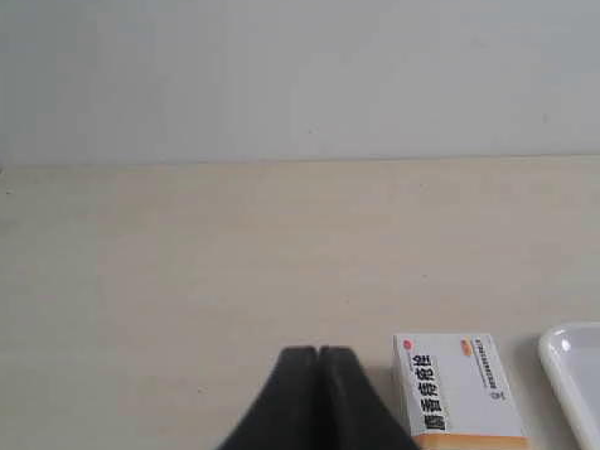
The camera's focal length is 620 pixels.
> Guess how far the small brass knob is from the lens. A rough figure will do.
This photo doesn't show any small brass knob.
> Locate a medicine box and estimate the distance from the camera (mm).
468,416, 315 mm
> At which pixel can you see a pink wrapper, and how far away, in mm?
I can't spot any pink wrapper.
